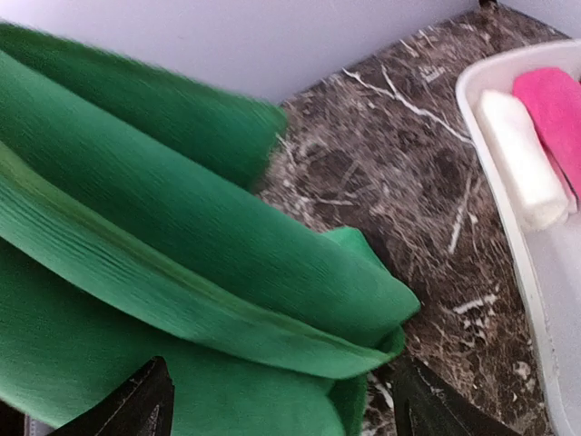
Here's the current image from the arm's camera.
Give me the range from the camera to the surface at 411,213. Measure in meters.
Approx. 0.293 meters.
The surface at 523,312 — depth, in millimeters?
Approx. 193 millimeters.
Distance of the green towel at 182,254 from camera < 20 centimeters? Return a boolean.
True
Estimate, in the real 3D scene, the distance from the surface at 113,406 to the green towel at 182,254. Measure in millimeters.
Approx. 49 millimeters.
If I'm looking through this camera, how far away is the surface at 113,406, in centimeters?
Approx. 6.1 centimeters.
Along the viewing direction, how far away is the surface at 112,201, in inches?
Approx. 3.1 inches.
